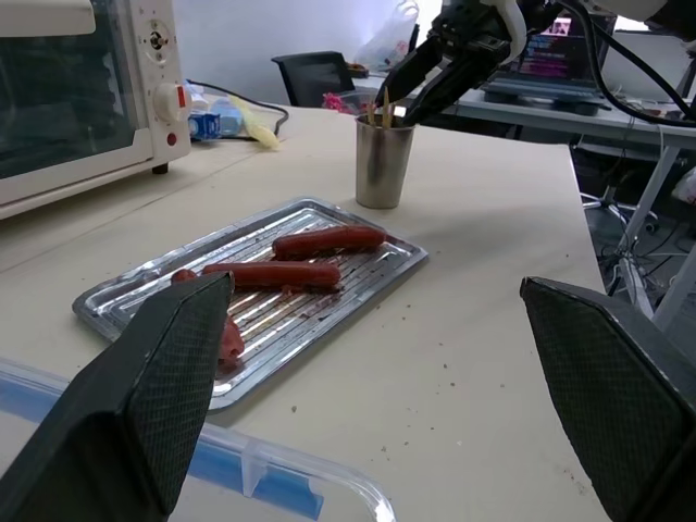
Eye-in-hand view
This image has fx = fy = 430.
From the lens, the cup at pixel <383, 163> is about 42.0 cm away.
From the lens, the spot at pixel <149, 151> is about 43.4 cm away.
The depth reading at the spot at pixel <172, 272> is 30.1 cm.
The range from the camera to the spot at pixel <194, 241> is 33.5 cm.
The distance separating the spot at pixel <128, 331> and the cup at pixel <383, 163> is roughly 37.4 cm.
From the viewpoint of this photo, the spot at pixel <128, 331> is 6.9 cm away.
